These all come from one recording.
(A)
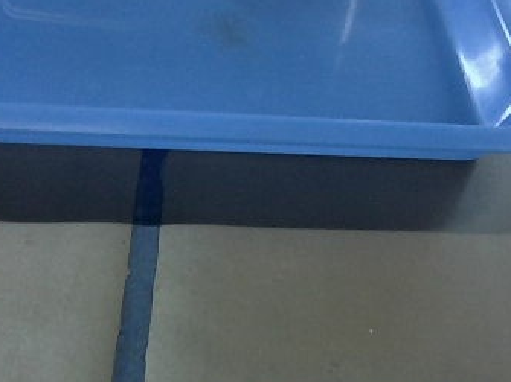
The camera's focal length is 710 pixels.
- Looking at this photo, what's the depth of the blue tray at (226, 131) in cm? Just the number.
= 25.7
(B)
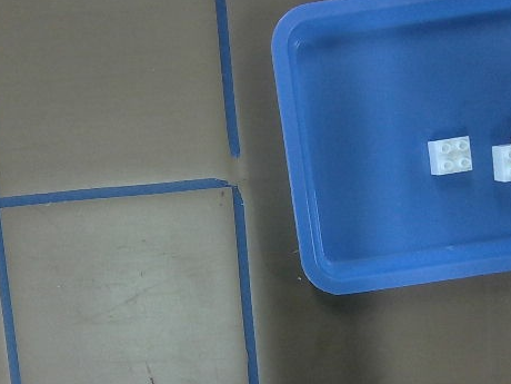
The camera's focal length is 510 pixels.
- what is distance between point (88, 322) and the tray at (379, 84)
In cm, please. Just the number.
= 37.2
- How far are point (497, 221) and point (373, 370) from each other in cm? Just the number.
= 19.3
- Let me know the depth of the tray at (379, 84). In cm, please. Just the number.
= 50.3
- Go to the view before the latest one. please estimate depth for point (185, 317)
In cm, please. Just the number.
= 24.0
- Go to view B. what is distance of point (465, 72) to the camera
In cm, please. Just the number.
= 50.3
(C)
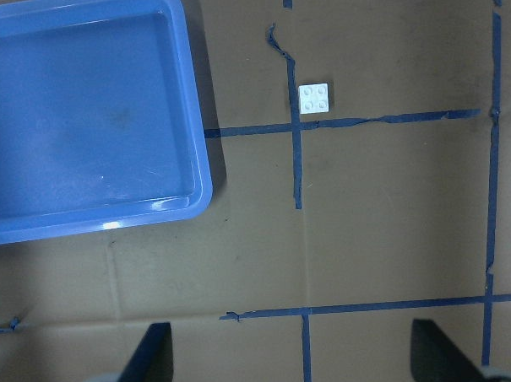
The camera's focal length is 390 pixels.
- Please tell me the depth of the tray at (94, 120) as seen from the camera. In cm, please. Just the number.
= 47.5
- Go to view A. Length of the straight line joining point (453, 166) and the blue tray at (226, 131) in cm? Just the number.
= 10.6
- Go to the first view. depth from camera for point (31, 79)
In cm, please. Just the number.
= 30.8
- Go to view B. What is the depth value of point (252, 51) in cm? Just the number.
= 50.1
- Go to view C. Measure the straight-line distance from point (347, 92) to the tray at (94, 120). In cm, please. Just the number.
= 30.6
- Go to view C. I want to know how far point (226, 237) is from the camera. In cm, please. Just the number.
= 49.9
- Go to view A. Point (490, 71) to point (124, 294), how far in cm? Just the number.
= 19.6
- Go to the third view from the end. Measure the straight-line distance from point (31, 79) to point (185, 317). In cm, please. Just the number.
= 13.4
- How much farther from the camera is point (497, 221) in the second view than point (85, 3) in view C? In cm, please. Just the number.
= 9.0
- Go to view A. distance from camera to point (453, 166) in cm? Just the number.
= 30.2
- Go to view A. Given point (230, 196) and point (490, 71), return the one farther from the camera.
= point (490, 71)
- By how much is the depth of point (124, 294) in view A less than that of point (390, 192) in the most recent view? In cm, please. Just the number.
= 23.7
